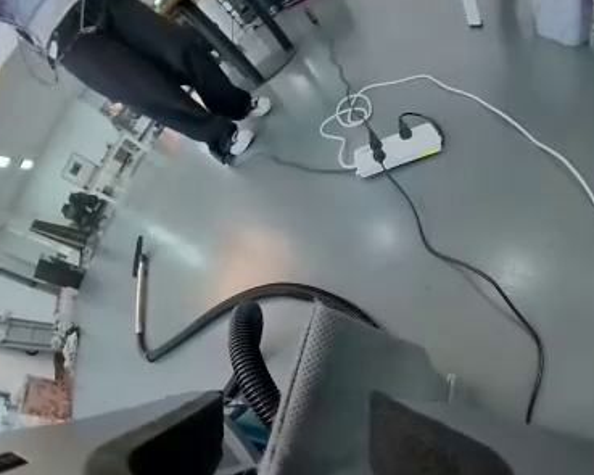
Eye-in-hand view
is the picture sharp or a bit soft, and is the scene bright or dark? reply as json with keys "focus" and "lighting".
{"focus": "a bit soft", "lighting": "bright"}

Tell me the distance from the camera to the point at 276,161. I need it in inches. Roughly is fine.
~37 inches

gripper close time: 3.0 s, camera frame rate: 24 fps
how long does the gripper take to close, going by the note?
the gripper close time is 3.0 s.

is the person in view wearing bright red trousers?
no, they're black

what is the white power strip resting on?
the white power strip is resting on the grey floor.

